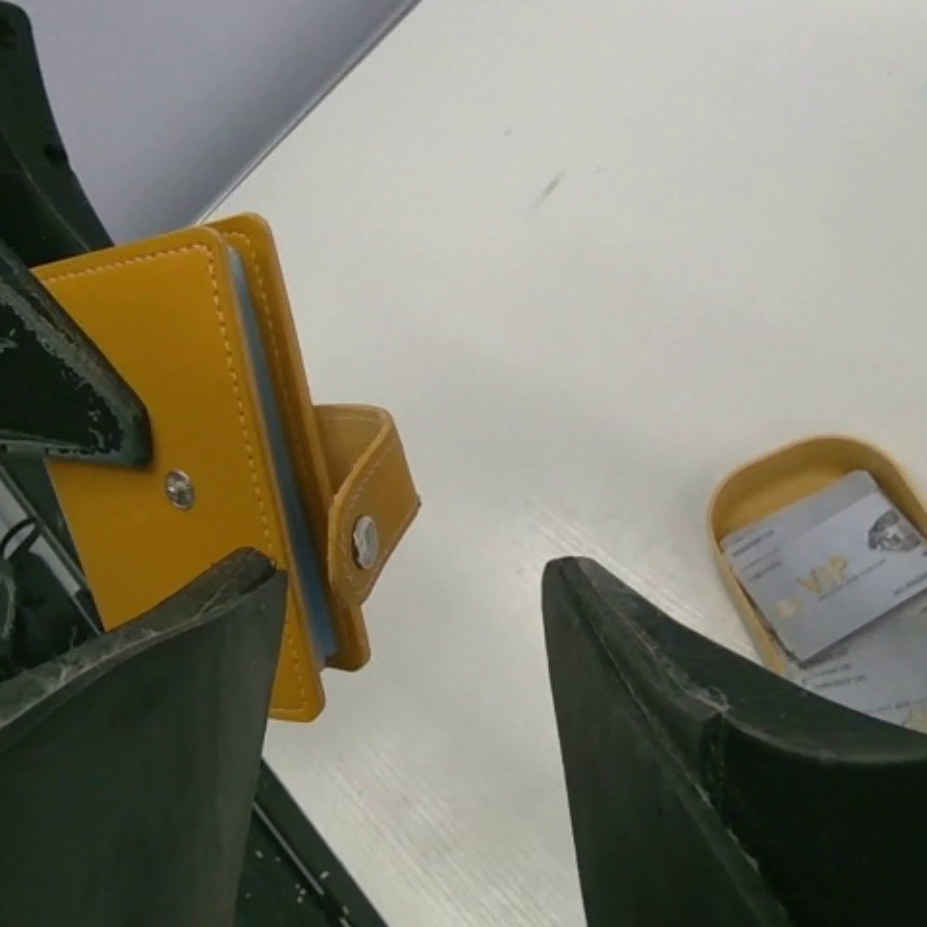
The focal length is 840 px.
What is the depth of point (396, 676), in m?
0.515
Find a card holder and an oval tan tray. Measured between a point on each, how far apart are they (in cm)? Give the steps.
Card holder: at (279, 477), depth ≈ 17.2 cm
Oval tan tray: at (775, 481), depth ≈ 46.4 cm
Offset across the image ≈ 22.6 cm
Depth offset = 46.4 − 17.2 = 29.2 cm
Straight-line distance = √(offset across the image² + depth offset²) = √(22.6² + 29.2²) = 36.9 cm
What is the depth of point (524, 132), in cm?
66.2
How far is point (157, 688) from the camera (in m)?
0.086
